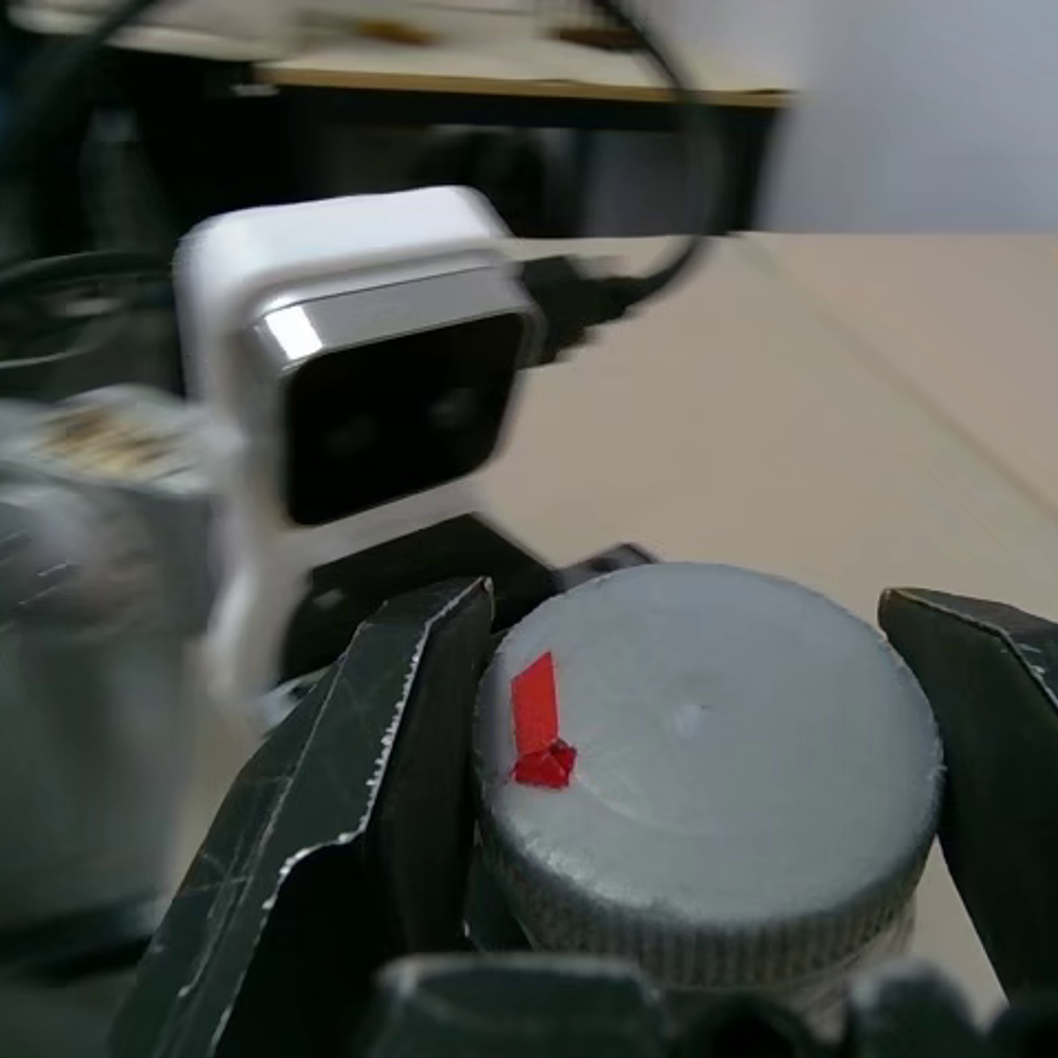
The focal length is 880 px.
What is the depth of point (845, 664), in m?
0.087
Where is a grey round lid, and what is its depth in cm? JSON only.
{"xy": [735, 832], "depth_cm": 7.4}
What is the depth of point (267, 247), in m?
0.116
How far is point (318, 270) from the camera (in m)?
0.118
